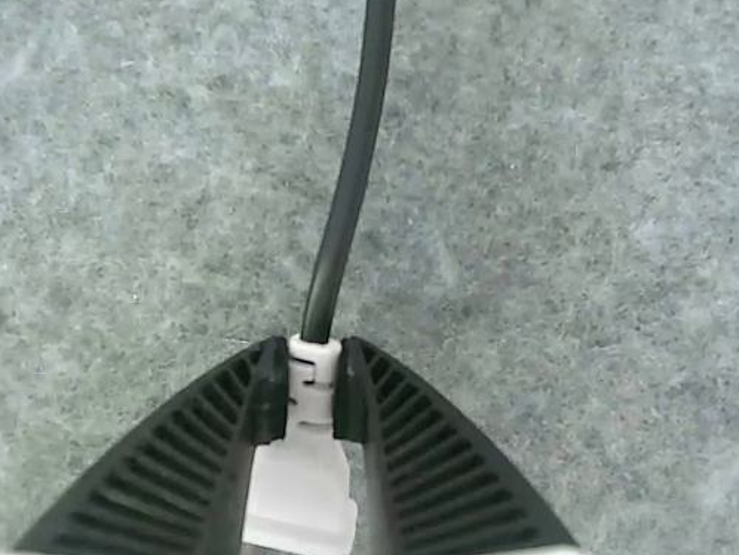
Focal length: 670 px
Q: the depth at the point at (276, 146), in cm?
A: 17.4
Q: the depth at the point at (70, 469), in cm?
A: 16.4
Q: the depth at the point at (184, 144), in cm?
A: 17.2
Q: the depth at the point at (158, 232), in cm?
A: 17.0
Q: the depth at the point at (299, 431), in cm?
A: 13.0
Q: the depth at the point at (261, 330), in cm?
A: 17.0
